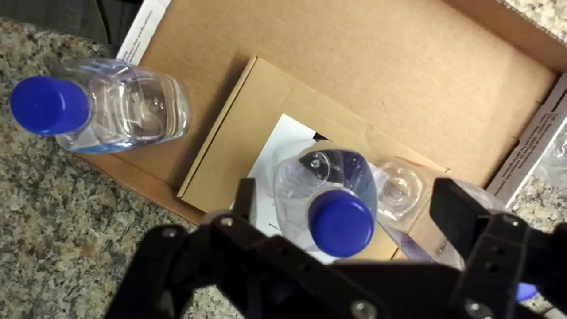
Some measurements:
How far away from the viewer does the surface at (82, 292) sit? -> Roughly 37.9 centimeters.
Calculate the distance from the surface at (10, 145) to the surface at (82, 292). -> Around 18.3 centimeters.
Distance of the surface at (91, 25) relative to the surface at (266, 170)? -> I get 118.6 centimeters.
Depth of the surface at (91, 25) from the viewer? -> 117.1 centimeters.
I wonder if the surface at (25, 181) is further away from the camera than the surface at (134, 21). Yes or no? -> Yes
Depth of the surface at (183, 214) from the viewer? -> I'd estimate 32.4 centimeters.
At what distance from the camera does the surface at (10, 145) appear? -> I'd estimate 35.4 centimeters.
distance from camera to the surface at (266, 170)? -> 33.5 centimeters, roughly.
